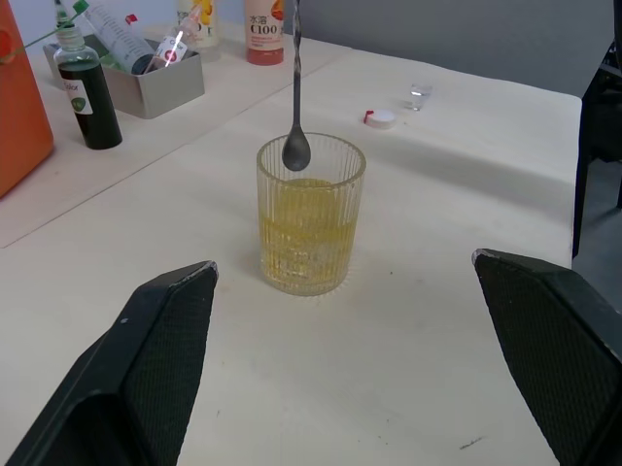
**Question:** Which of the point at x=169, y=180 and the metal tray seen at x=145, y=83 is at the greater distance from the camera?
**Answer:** The metal tray seen at x=145, y=83.

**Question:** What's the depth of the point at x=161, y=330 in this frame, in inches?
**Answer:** 2.7 in.

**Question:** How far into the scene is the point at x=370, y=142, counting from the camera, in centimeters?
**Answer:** 44.8 cm.

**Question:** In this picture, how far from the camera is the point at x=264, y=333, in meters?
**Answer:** 0.252 m.

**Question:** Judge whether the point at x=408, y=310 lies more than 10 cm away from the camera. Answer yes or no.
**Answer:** Yes.

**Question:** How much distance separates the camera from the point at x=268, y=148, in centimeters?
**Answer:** 24.9 cm.

